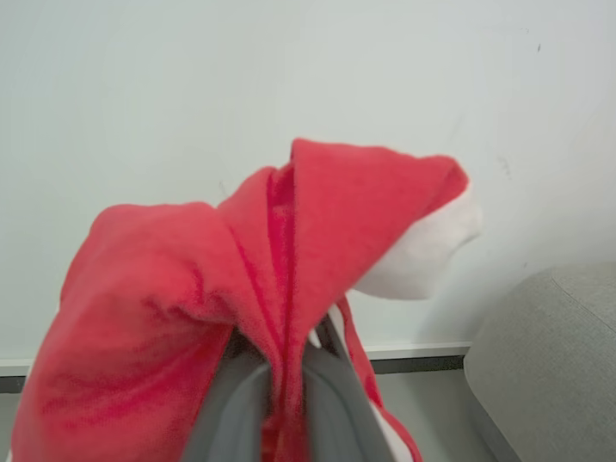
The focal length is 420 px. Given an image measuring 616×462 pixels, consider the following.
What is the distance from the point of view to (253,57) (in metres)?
0.51

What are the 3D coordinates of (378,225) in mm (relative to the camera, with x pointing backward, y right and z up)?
(-100, 16, 1)

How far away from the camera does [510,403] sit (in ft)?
1.99

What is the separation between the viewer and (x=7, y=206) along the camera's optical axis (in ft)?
1.67

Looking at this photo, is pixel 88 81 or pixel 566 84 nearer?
pixel 88 81

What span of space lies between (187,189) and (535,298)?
511 millimetres

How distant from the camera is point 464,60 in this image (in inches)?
22.96

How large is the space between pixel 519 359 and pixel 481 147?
0.31 metres

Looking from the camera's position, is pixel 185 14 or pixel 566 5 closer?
pixel 185 14

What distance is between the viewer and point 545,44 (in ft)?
1.97

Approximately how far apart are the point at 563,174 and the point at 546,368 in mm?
330

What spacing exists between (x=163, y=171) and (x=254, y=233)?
1.606 ft

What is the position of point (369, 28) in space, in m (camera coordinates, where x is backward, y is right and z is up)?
(-0.532, 0.074, 0.246)

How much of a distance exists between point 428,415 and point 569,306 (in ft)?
1.09

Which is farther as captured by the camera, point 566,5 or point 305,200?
point 566,5

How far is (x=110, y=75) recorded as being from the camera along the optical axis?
47.6 cm

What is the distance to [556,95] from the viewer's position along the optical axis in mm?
642

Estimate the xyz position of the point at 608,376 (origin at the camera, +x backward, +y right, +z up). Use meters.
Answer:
(-0.493, 0.348, -0.169)

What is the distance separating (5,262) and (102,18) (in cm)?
34.8

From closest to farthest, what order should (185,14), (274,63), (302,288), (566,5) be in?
(302,288) < (185,14) < (274,63) < (566,5)

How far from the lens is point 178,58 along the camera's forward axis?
0.49 m

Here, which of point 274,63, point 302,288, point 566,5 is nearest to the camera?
point 302,288

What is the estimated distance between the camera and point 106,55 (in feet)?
1.53
